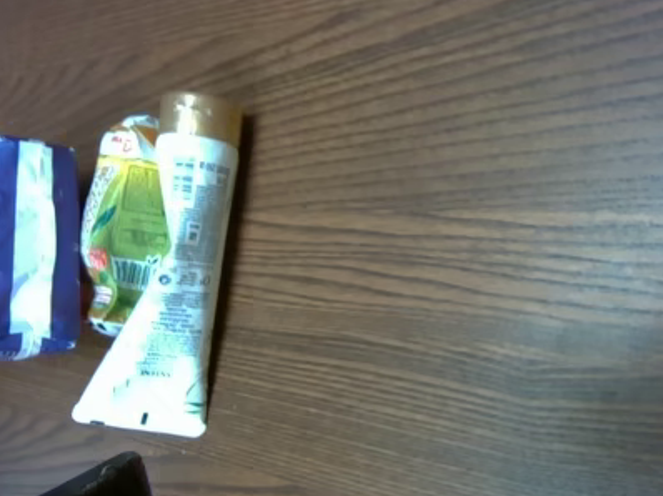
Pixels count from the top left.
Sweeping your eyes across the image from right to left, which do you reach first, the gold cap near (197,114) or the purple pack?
the gold cap
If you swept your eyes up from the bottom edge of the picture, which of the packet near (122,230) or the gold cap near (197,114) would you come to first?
the packet
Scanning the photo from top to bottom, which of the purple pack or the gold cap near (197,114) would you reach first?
the gold cap
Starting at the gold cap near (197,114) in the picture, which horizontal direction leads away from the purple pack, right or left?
right
